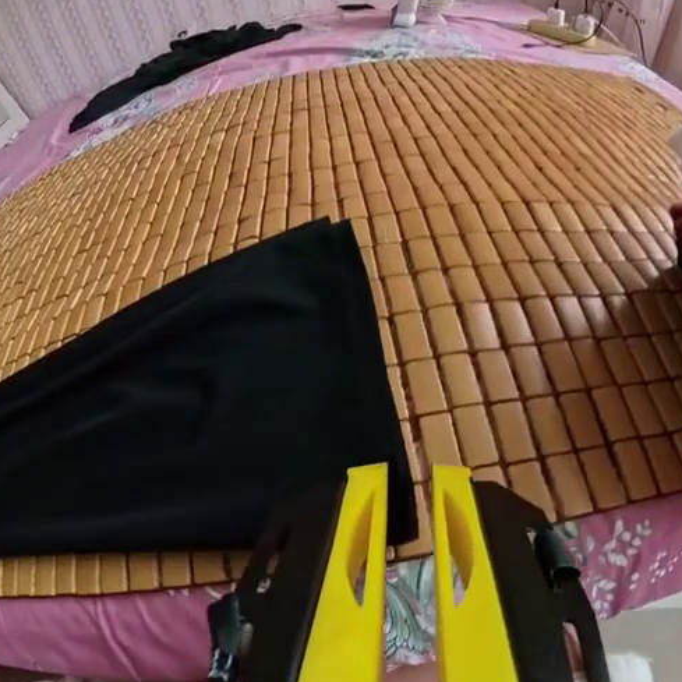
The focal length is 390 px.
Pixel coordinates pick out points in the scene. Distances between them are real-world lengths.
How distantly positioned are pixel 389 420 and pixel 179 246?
30.7 cm

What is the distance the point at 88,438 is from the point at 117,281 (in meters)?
0.19

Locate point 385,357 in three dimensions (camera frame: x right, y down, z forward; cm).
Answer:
(3.0, 1.1, 27.2)

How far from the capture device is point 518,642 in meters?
0.05

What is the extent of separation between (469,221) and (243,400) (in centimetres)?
24.8

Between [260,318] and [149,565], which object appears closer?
[149,565]

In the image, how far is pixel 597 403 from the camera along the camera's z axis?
225mm

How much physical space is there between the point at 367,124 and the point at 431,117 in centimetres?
8.5

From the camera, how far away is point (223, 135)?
57.9 centimetres

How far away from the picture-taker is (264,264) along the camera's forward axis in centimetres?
34.0

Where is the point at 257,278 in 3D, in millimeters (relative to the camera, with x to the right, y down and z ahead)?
(-69, -53, 329)

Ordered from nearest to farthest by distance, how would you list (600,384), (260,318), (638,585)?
(638,585), (600,384), (260,318)

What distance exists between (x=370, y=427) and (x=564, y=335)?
159 mm

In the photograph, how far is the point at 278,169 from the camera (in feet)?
1.53

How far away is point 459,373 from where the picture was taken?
25.5 centimetres

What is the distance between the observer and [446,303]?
29.1 cm

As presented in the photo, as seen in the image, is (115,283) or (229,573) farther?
(115,283)

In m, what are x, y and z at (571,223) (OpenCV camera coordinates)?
(0.210, -0.126, 0.337)

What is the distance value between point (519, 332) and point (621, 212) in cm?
22.4

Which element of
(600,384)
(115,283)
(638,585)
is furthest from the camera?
(115,283)

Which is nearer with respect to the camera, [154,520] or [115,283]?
[154,520]

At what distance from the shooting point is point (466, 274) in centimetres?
30.8

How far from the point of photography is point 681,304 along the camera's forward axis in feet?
0.87
